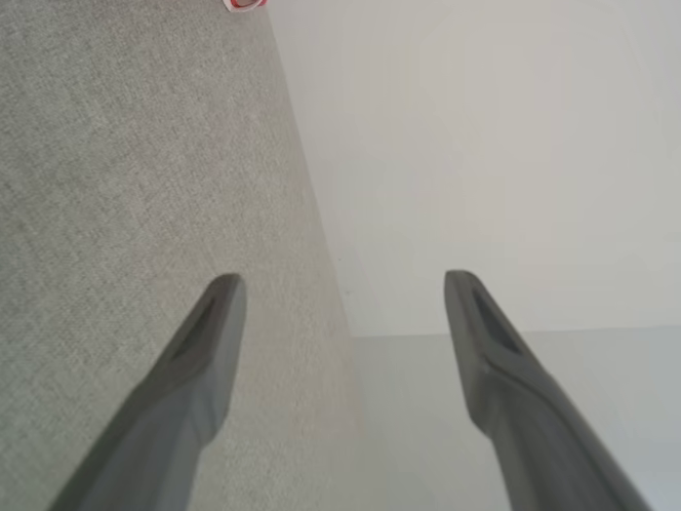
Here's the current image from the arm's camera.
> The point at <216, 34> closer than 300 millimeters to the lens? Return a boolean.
True
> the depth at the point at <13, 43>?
137 millimeters
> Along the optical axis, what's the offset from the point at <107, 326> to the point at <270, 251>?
115 millimeters
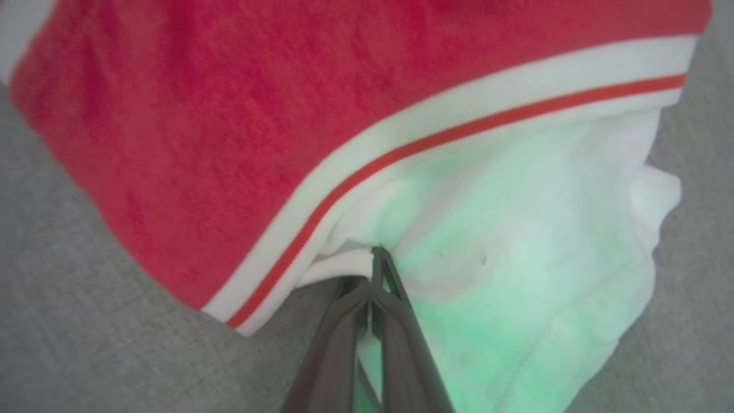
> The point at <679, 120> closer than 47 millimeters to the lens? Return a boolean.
False
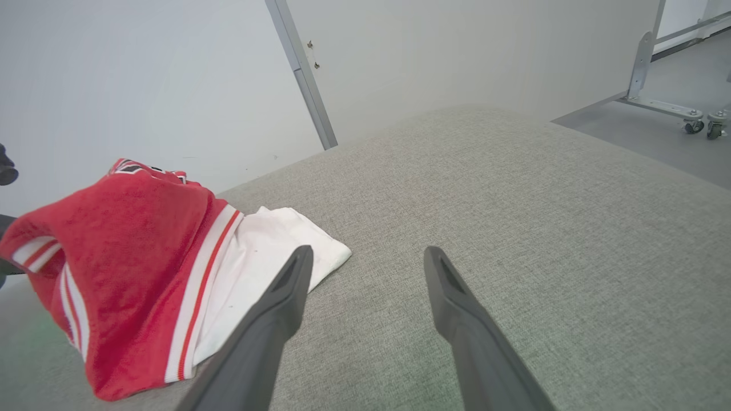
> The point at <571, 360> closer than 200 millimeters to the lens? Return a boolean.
True
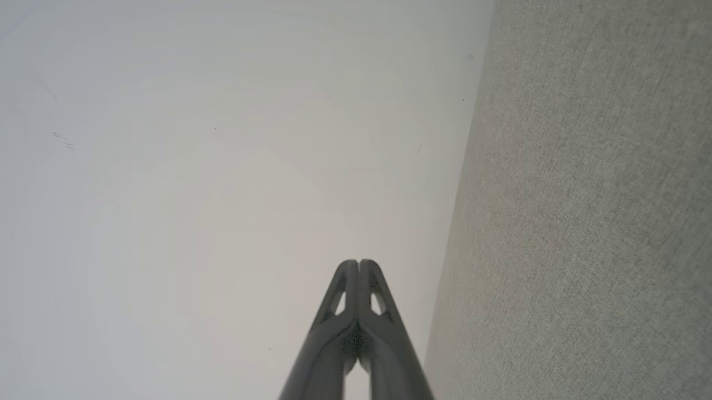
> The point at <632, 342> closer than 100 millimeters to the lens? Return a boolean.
False
